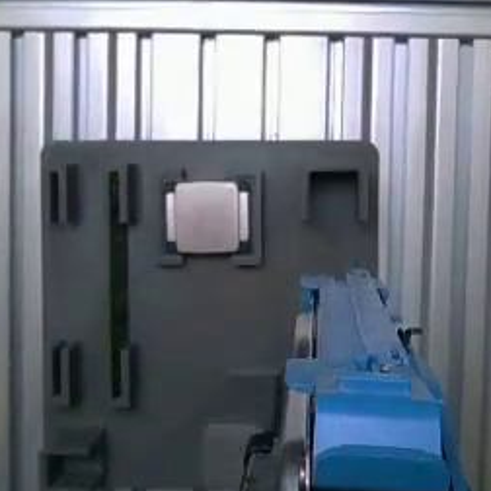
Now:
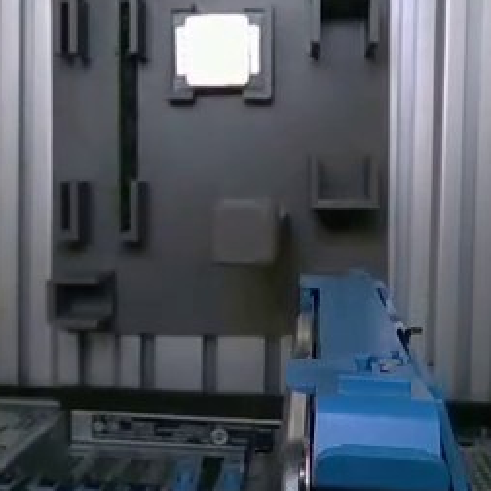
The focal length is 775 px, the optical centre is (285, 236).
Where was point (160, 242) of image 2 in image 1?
[153, 405]
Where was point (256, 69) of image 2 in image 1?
[245, 235]
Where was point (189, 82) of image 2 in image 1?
[179, 249]
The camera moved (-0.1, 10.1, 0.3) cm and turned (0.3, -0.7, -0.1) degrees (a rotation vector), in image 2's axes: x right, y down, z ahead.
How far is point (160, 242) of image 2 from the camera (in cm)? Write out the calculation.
In image 1: (153, 405)
Lens distortion: small
Corrected for the turn = (153, 405) rotated by (-0.3, 0.7, 0.1) degrees = (162, 409)
Shift in y = 409 − 242 = 167 px
Pixels from centre = 409 − 236 = 173 px
Depth = (focal length × move down − pixels from centre × move ahead) / shift = (775 × 10.1 − 173 × 0.3) / 167 = (7827.5 − 51.9) / 167 = 7775.6 / 167 = 46.6 cm
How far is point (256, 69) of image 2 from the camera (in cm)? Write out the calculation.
In image 1: (245, 235)
Lens distortion: small
Corrected for the turn = (245, 235) rotated by (-0.3, 0.7, 0.1) degrees = (254, 239)
Shift in y = 239 − 69 = 170 px
Pixels from centre = 239 − 236 = 3 px
Depth = (focal length × move down − pixels from centre × move ahead) / shift = (775 × 10.1 − 3 × 0.3) / 170 = (7827.5 − 0.9) / 170 = 7826.6 / 170 = 46.0 cm
